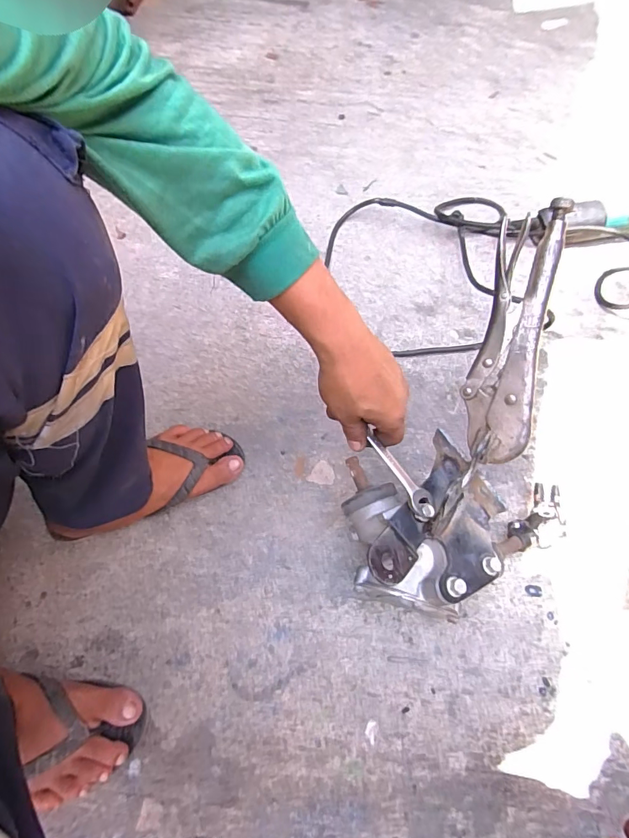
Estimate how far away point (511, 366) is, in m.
0.36
